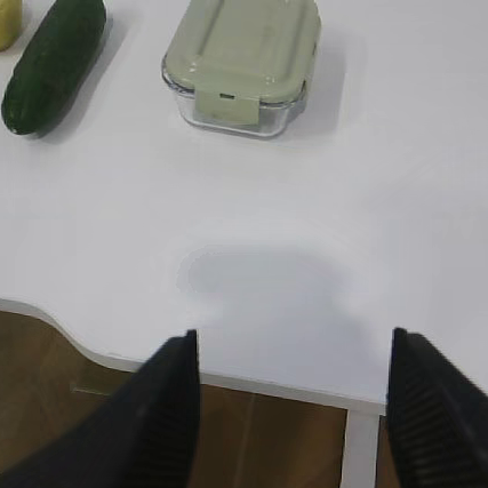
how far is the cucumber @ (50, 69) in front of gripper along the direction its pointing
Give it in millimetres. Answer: about 340 millimetres
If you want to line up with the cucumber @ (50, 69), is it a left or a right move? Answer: left
